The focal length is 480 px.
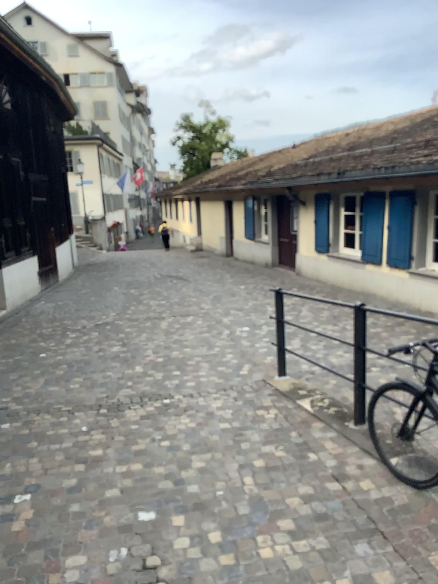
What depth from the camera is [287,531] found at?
253cm

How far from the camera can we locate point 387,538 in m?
2.43

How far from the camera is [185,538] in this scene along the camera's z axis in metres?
2.51

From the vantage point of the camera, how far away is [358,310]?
3.52m

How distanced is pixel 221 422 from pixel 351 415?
1.07 metres

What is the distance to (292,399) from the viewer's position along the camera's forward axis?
4465 mm

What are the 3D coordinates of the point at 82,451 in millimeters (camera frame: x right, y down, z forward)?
(-1004, 1227, 3535)

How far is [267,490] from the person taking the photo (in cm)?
294

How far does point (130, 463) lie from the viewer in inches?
132

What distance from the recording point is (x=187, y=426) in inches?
155

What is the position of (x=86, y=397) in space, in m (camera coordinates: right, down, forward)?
(-1.29, 1.09, 4.70)

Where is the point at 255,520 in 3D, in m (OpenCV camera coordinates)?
(0.21, 1.29, 2.64)

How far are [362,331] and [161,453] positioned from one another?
1.73 m

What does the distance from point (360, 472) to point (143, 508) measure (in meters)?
1.39

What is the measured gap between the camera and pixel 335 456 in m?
3.33
